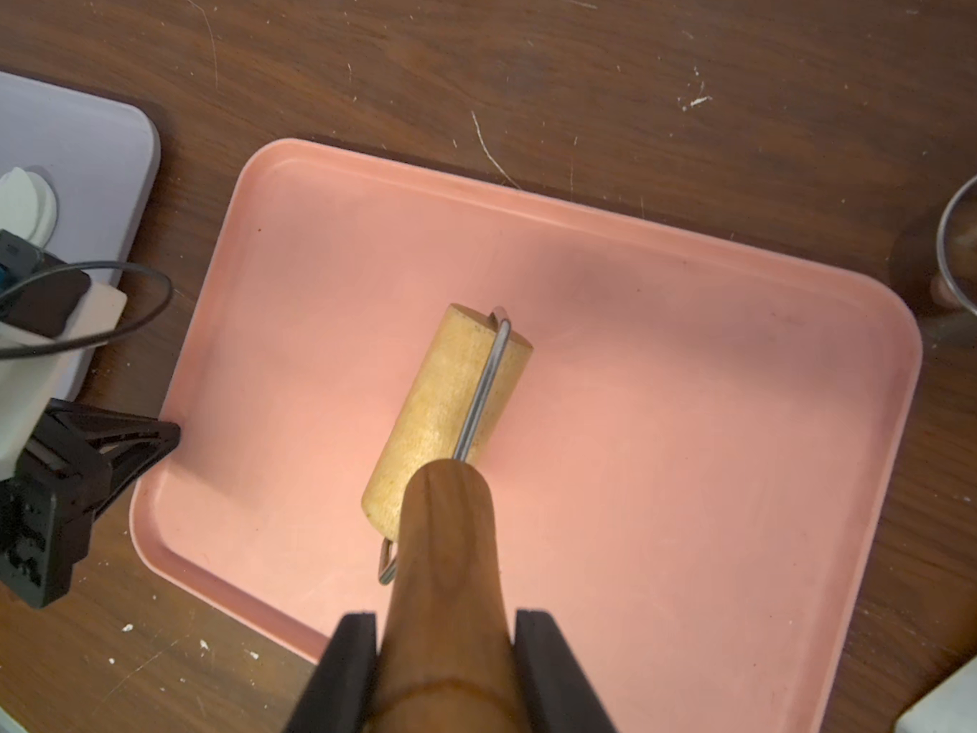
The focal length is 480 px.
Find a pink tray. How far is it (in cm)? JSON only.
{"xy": [681, 454], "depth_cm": 25.5}
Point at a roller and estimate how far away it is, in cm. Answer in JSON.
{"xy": [446, 409], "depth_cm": 19.4}
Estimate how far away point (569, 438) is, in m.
0.27
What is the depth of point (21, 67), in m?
0.40
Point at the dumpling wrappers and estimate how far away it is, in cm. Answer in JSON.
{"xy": [13, 206], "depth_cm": 37.4}
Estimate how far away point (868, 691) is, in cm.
22.5
